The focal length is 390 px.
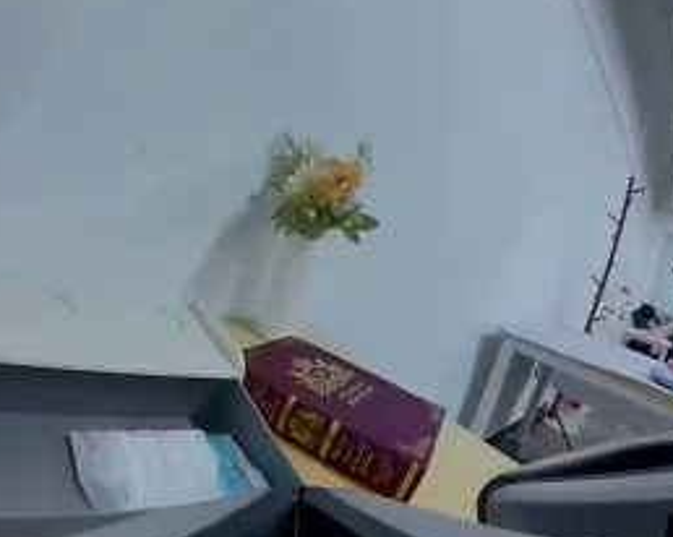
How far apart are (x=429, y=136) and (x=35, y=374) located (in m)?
0.874

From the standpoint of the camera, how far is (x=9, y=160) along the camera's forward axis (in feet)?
1.175

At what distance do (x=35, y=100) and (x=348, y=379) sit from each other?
48.8 cm

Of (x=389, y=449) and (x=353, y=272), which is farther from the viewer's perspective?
(x=353, y=272)

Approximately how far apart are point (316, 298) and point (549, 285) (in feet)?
5.128

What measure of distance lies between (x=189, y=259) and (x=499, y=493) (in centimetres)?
52.2

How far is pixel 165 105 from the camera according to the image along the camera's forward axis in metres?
0.477

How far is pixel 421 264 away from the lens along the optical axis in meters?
0.995

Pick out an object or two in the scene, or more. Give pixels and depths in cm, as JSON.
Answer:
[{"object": "packet", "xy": [157, 470], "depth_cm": 21.3}, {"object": "box", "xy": [19, 449], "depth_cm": 19.5}]

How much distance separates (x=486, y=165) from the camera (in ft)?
3.646

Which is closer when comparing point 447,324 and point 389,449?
point 389,449

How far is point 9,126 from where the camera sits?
349mm

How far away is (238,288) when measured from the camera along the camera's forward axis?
2.070 feet

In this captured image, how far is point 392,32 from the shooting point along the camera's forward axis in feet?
2.398

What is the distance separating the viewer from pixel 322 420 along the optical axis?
1.099 feet

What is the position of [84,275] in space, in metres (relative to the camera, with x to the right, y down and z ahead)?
(-0.326, 0.005, 0.452)

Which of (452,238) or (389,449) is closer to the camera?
(389,449)

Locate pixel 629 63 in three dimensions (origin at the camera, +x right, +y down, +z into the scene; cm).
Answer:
(213.0, -148.9, 239.7)
